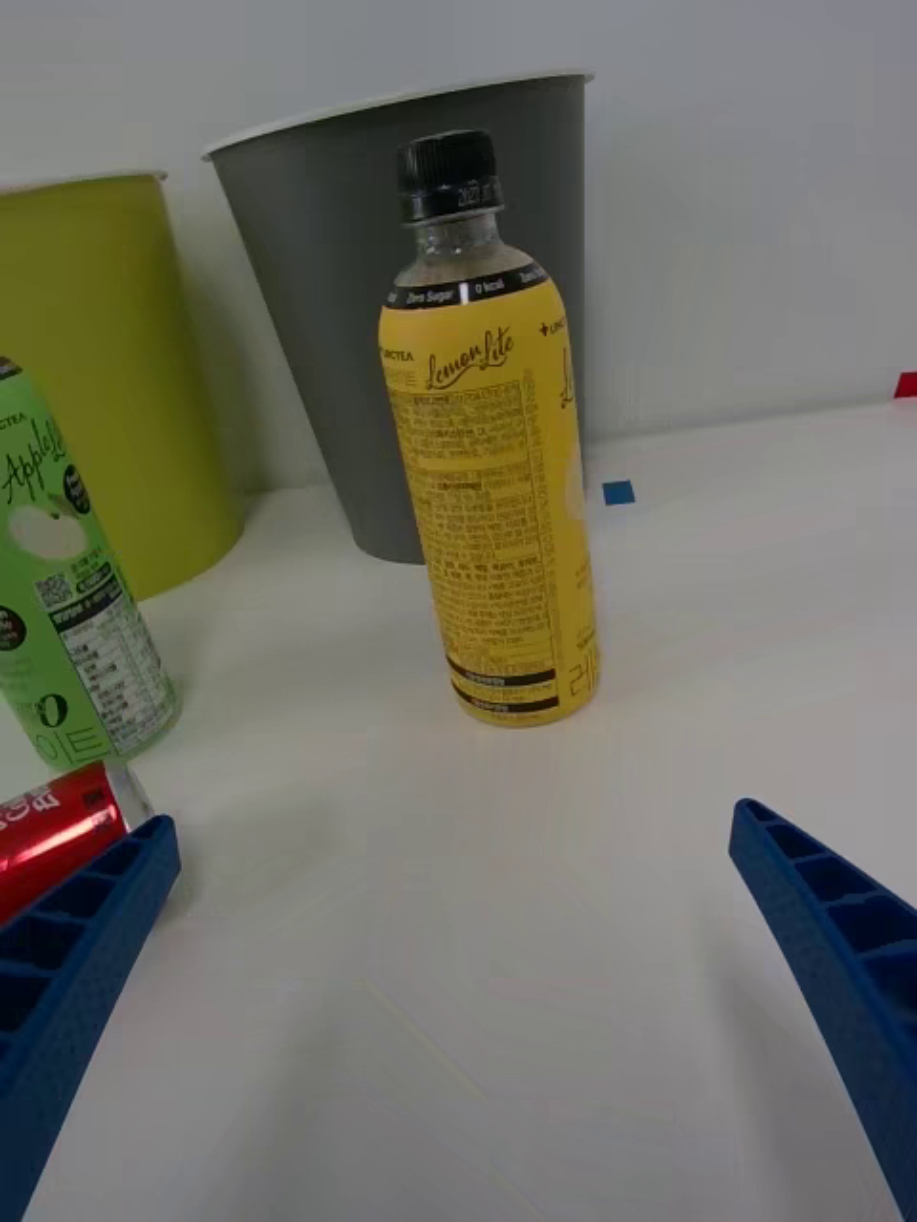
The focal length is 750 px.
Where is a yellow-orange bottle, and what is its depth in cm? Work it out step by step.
Pixel: (490, 461)
Opposite edges: (444, 131), (529, 727)
Apparent size = sqrt((529 - 444)^2 + (727 - 131)^2) = 602 px
True size: about 20.5 cm
Distance from the camera = focal length * true size / apparent size = 750 * 20.5 / 602 = 25.5 cm
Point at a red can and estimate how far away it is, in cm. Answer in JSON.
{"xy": [58, 831], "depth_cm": 22.5}
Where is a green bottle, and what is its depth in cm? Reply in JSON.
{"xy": [79, 594], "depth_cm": 29.1}
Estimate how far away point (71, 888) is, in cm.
12.3
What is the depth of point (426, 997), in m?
0.209
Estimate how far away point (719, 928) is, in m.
0.212
